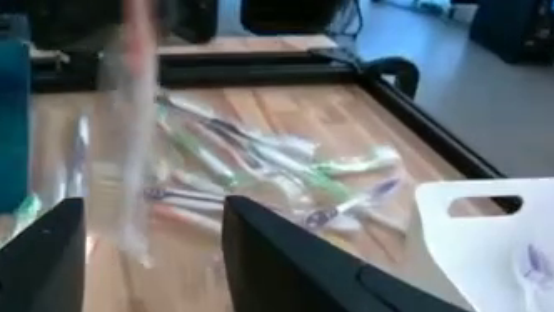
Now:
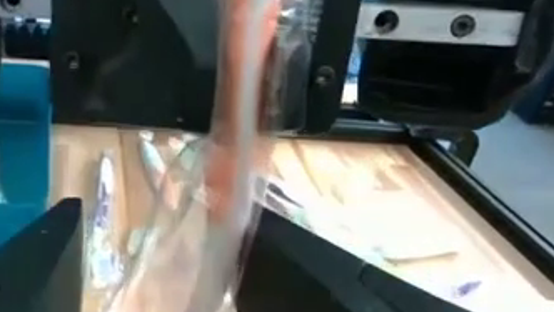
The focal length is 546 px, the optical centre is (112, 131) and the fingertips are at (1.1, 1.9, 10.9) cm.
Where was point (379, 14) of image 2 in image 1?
out of view
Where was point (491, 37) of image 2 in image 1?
out of view
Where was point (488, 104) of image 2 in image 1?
[316, 15]
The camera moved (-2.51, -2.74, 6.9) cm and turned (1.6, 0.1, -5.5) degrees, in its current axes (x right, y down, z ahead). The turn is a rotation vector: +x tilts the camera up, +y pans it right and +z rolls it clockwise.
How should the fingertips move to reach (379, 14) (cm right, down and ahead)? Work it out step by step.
Match in image 1: out of view, so can't triangulate
Depth ≈ 14.3 cm
Right of the camera = (x − centre x) × depth / focal length = (379 − 112) × 14.3 / 546 = 7.0 cm
Down from the camera = (y − centre y) × depth / focal length = (14 − 131) × 14.3 / 546 = -3.1 cm
Offset = (right, down, depth) − fingertips = (7.0, -3.1, 14.3) − (1.1, 1.9, 10.9) = (5.9, -5.0, 3.4) cm
Between the fingers? no
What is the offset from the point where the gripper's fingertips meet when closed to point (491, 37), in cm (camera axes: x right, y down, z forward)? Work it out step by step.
Match in image 1: out of view, so can't triangulate
Depth ≈ 14.3 cm
Right of the camera ≈ 10.1 cm
Down from the camera ≈ -2.5 cm
Offset = (right, down, depth) − fingertips = (10.1, -2.5, 14.3) − (1.1, 1.9, 10.9) = (9.0, -4.4, 3.4) cm
Between the fingers? no
